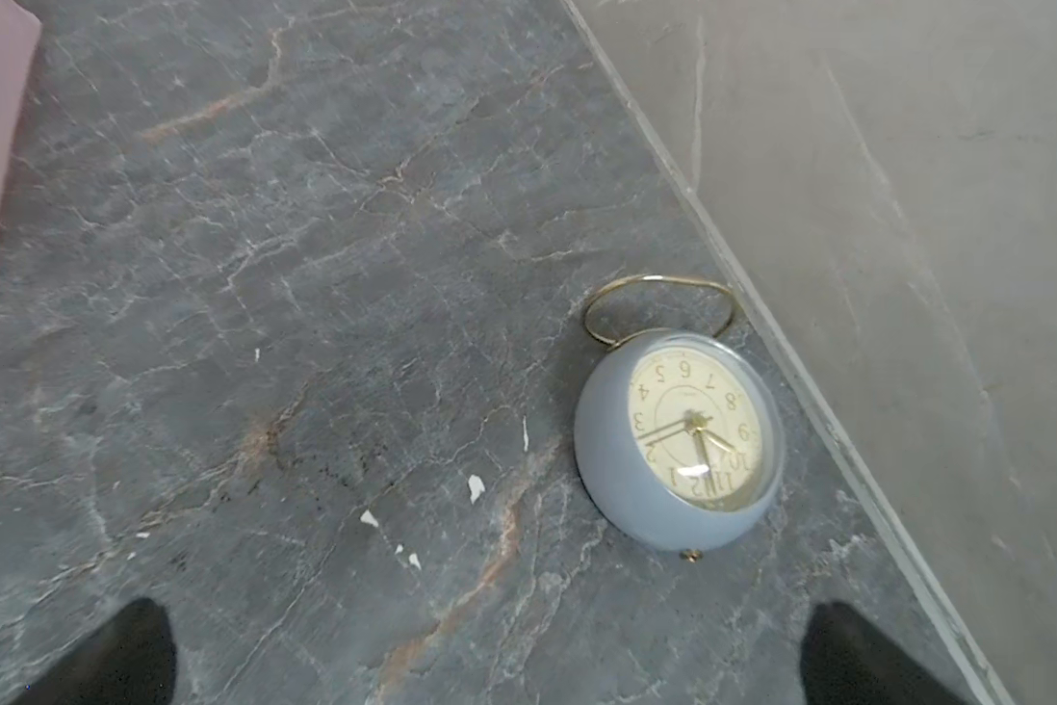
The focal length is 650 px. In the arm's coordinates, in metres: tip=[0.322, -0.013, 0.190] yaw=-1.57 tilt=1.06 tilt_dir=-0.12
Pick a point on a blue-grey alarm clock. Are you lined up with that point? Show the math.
Blue-grey alarm clock: at (677, 408)
Spot straight below the gripper: (385, 682)
Error right in the image ≈ 0.113 m
Error up in the image ≈ 0.092 m
Image right, in the arm's axes = (cos(yaw), sin(yaw)) = (cos(-1.57), sin(-1.57)) = (0.001, -1.000)
Image up, in the arm's axes = (-sin(yaw), cos(yaw)) = (1.000, 0.001)
Move = error right * image right + error up * image up = 0.113 * (0.001, -1.000) + 0.092 * (1.000, 0.001) = (0.092, -0.113) m
Target = tip + move = (0.322, -0.013) + (0.092, -0.113) = (0.414, -0.126) m
Length of the move = sqrt(0.092^2 + (-0.113)^2) = 0.146 m
Lined up (within 0.02 m)? 0.146 >= 0.02, so no
